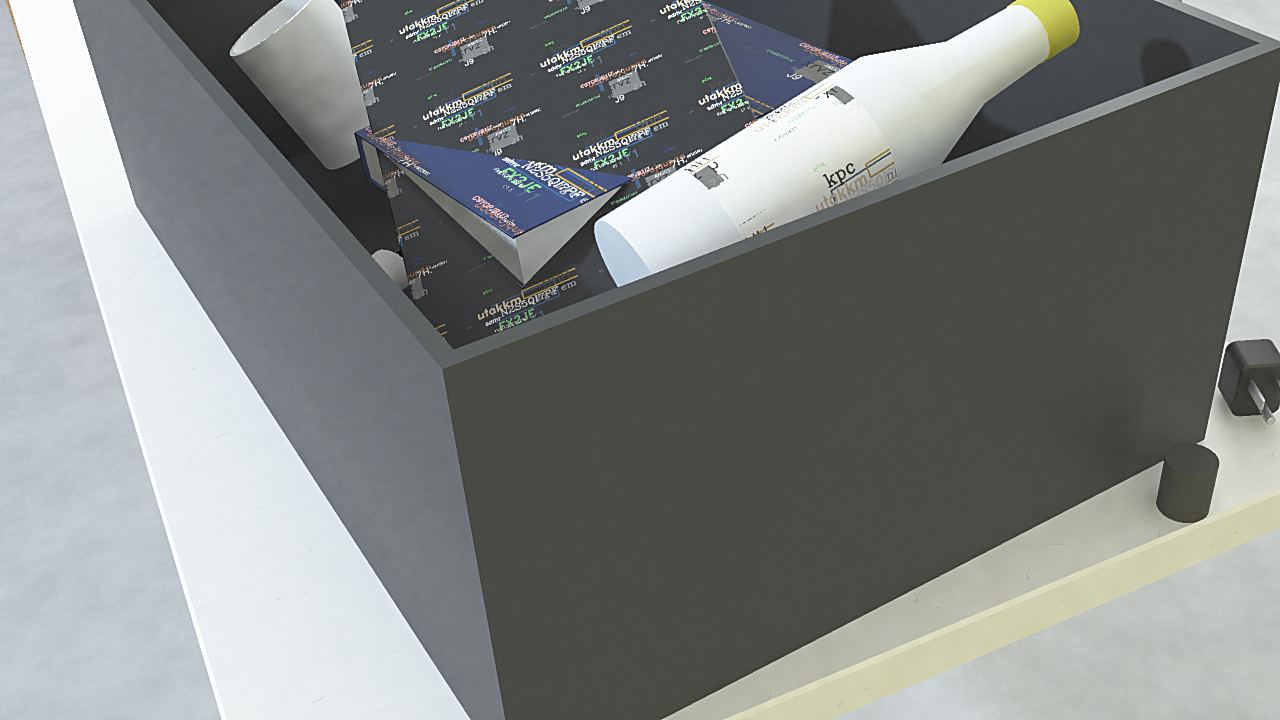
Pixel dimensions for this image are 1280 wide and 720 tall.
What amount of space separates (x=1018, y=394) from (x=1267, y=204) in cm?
162.9

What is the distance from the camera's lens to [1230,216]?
0.673 m

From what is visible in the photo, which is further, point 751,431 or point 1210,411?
point 1210,411

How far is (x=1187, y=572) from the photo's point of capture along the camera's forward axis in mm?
1526

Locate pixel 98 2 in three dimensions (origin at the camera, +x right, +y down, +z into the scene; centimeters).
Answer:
(-31.4, -20.7, 85.2)

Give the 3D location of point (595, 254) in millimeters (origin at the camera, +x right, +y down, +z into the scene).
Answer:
(-20, -48, 669)

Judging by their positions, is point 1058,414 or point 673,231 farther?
point 1058,414

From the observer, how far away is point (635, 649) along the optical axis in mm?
603

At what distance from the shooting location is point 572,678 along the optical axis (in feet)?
1.939

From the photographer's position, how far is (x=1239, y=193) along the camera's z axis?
26.28 inches

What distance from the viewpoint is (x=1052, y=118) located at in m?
0.764

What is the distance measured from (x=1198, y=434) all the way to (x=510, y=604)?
1.302ft

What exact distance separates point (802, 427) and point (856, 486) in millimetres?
54

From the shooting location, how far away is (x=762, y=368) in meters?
0.559

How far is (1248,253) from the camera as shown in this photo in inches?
78.60

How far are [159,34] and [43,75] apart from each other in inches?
22.75

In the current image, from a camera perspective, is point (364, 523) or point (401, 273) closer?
point (364, 523)
